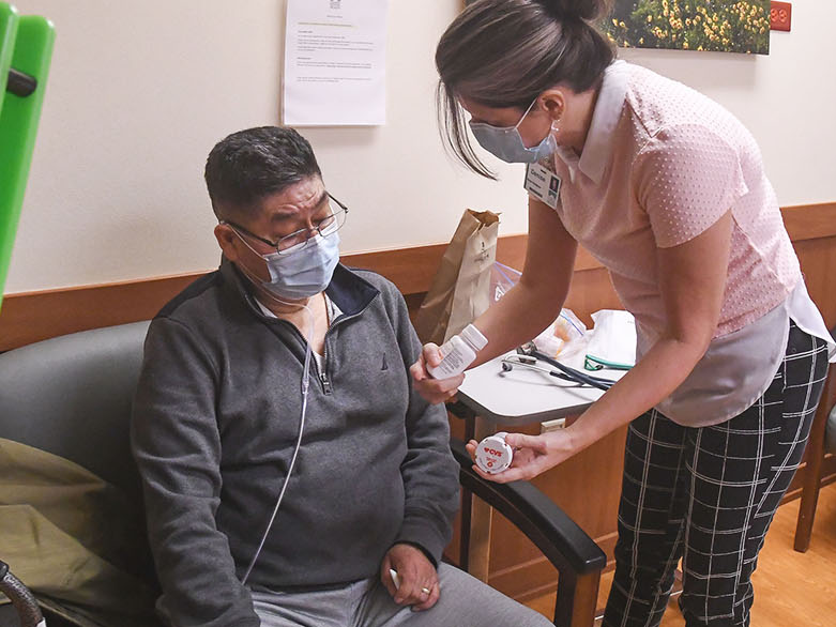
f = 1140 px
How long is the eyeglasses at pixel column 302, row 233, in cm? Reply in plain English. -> Roughly 17 cm at its longest.
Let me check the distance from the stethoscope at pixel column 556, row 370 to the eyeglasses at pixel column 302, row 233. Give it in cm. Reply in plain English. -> Straight line: 62 cm.
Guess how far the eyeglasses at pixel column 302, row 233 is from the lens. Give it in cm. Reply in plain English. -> Close to 154 cm.
